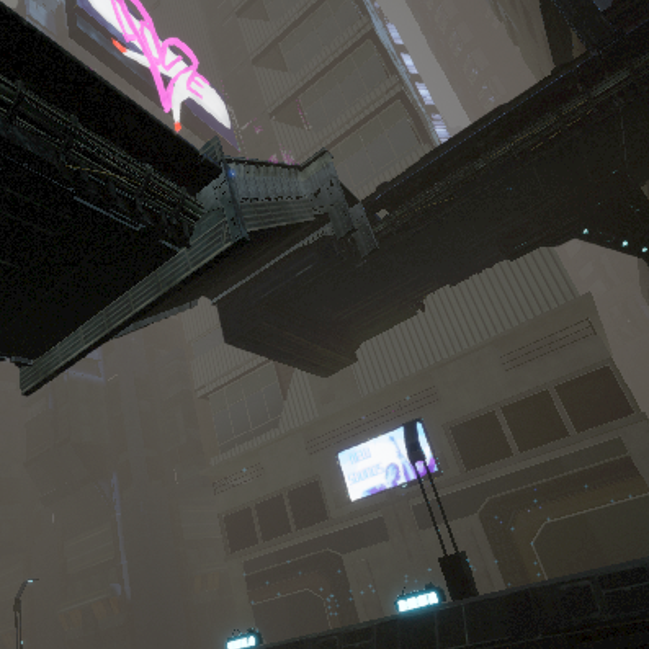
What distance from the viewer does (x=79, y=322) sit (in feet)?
28.3

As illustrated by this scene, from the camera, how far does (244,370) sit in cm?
3486

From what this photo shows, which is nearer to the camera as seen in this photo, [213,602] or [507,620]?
[507,620]

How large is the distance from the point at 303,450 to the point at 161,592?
1516 cm

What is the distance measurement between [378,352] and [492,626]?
19997 mm

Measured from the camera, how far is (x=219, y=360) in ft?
119

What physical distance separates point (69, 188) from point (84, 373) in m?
39.2

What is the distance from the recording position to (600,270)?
62093 millimetres

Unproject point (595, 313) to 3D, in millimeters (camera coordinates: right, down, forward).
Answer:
(13261, -413, 27004)

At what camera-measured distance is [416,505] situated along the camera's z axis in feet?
87.1

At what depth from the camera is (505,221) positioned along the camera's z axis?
15.6 m

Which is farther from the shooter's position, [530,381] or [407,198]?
[530,381]

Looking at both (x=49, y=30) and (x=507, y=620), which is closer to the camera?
(x=507, y=620)

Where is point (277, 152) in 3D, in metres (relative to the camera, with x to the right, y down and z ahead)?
(-3.56, -12.12, 38.61)

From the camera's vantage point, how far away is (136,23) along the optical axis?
35.4m

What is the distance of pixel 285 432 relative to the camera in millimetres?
31138

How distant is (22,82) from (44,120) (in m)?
0.40

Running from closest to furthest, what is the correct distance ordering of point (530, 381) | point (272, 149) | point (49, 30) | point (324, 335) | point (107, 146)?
point (107, 146)
point (324, 335)
point (530, 381)
point (272, 149)
point (49, 30)

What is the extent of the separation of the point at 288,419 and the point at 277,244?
19956 mm

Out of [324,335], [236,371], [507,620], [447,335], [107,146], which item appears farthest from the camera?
[236,371]

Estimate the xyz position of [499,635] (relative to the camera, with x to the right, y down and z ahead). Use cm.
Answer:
(354, 637, 1044)

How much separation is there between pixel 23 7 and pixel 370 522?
6659 centimetres

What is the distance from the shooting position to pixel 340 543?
1103 inches
